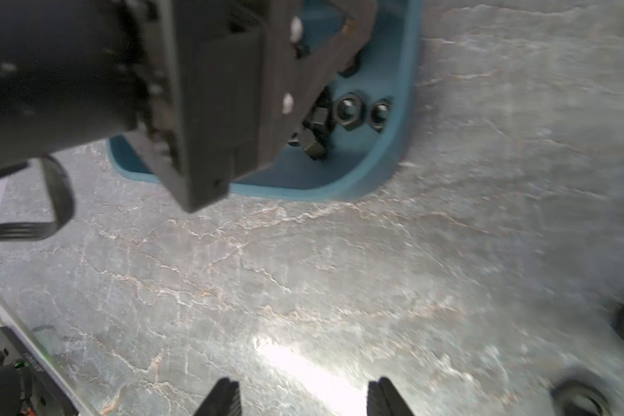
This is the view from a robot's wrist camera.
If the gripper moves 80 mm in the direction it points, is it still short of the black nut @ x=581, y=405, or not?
No
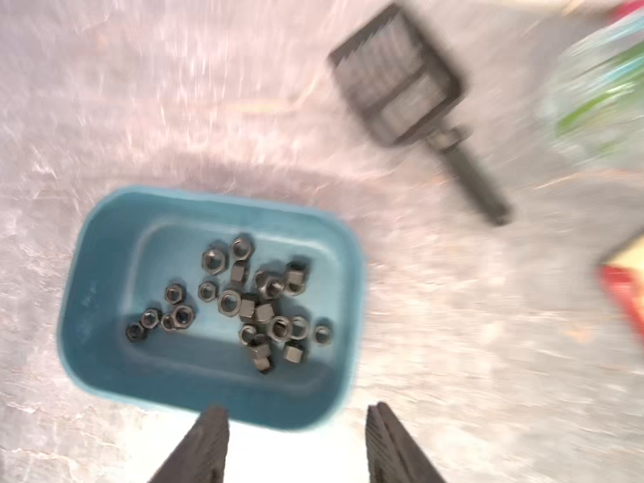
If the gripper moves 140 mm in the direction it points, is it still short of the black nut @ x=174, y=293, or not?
Yes
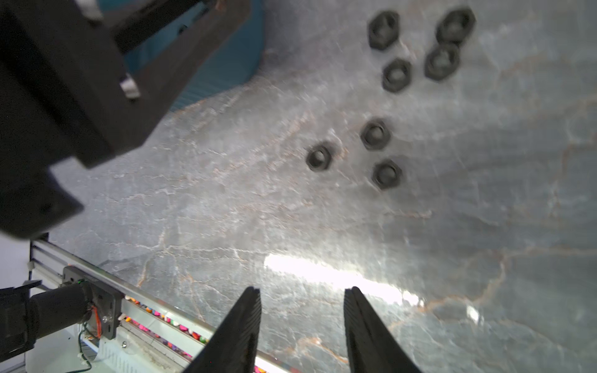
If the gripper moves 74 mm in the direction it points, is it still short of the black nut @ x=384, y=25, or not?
Yes
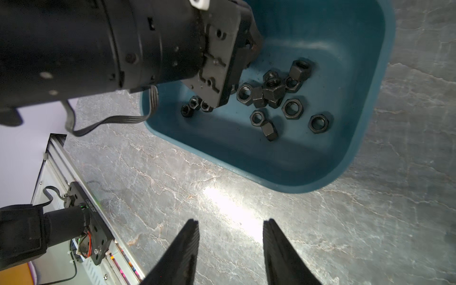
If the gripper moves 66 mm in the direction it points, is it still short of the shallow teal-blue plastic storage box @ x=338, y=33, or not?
Yes
